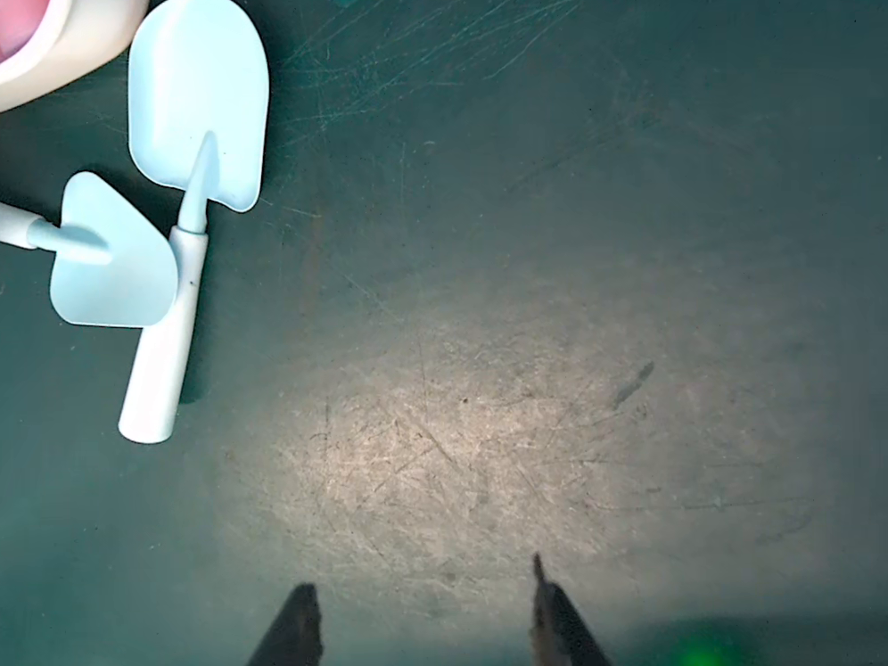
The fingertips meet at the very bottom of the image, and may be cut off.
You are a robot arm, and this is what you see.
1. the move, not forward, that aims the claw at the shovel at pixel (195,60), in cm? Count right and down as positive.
-9.9, -5.5
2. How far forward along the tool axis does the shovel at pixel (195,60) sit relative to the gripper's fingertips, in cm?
22.1
